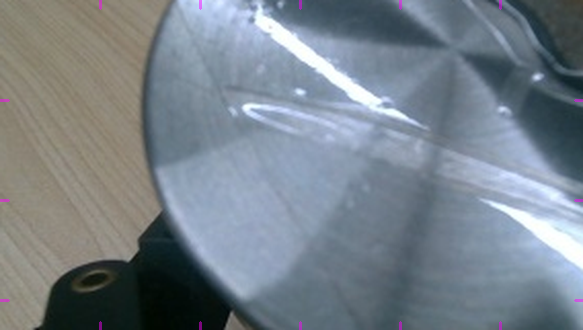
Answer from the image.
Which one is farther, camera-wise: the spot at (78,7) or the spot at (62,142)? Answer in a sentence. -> It would be the spot at (78,7).
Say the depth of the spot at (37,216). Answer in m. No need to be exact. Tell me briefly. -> Around 0.19 m.
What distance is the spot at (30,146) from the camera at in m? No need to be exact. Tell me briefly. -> Estimated at 0.20 m.
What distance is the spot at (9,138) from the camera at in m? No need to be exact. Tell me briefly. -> Somewhere near 0.20 m.
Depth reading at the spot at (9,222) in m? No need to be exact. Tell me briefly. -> 0.19 m, roughly.
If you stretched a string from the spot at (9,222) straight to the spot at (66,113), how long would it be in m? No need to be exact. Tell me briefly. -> 0.05 m
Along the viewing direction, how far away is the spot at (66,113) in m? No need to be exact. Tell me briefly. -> Around 0.21 m.
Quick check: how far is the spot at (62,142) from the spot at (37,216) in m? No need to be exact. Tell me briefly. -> About 0.03 m.
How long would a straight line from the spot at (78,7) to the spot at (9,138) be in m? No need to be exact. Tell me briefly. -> Straight line: 0.08 m.
